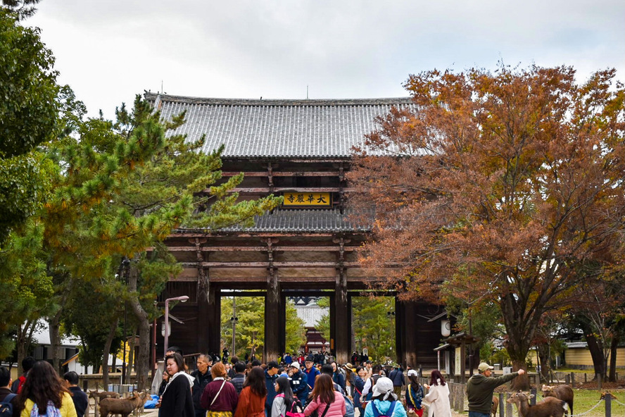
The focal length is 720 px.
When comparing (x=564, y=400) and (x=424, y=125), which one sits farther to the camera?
(x=424, y=125)

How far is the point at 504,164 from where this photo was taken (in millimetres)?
21266

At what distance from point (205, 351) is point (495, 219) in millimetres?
14914

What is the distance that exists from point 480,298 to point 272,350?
11.5 meters

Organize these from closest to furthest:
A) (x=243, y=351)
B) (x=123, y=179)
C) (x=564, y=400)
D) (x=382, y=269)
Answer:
(x=564, y=400)
(x=123, y=179)
(x=382, y=269)
(x=243, y=351)

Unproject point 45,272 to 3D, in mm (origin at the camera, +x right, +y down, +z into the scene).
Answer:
(-6803, 1622, 18281)

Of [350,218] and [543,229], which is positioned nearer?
[543,229]

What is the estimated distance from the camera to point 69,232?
1451 cm

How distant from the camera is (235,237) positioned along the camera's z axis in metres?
30.8

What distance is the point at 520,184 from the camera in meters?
20.7

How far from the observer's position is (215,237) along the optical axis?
30.5 meters

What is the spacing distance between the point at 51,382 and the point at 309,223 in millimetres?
24323

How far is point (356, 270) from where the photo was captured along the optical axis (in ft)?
102

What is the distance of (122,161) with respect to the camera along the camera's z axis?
47.2 feet

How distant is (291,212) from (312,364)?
58.3 ft

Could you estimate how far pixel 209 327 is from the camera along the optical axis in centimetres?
3070

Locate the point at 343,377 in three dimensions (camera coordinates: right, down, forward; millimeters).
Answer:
(594, 3196, 13609)

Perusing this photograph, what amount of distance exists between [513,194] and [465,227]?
1648 millimetres

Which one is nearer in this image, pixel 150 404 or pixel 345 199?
pixel 150 404

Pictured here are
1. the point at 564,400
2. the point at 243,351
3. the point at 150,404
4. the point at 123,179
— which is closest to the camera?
the point at 564,400

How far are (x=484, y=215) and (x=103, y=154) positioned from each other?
10.8 meters

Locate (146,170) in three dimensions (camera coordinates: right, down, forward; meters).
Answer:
(-5.04, -1.17, 21.83)

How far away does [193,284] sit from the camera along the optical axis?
31.2 meters
